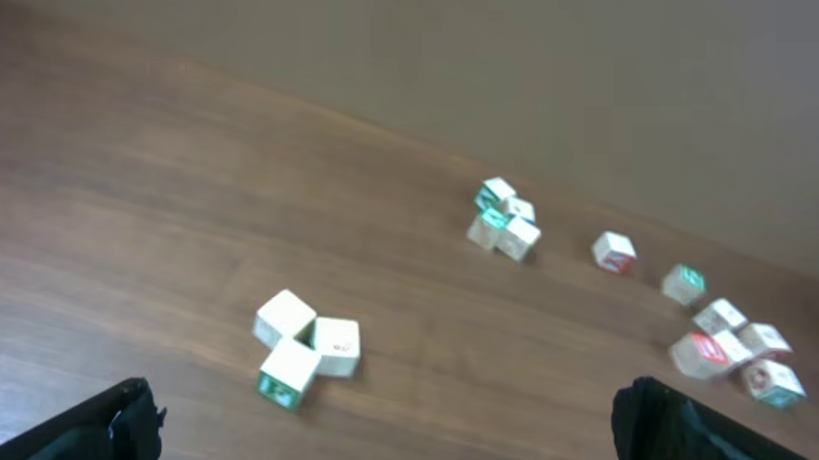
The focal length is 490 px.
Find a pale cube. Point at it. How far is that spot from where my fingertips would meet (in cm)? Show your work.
Where the fingertips would meet: pixel (389, 404), depth ≈ 9.5 cm
Pale cube: pixel (284, 318), depth ≈ 33.7 cm
Forward = object depth − fingertip depth = 33.7 − 9.5 = 24.2 cm
Right of the fingertips ≈ -7.5 cm
Down from the fingertips ≈ 2.6 cm
Total distance = √(forward² + right² + down²) = √(24.2² + (-7.5)² + 2.6²) = 25.5 cm
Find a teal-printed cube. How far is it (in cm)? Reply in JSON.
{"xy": [498, 191], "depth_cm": 53.3}
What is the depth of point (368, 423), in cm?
33.3
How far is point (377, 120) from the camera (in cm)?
60.8
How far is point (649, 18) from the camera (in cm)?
49.8
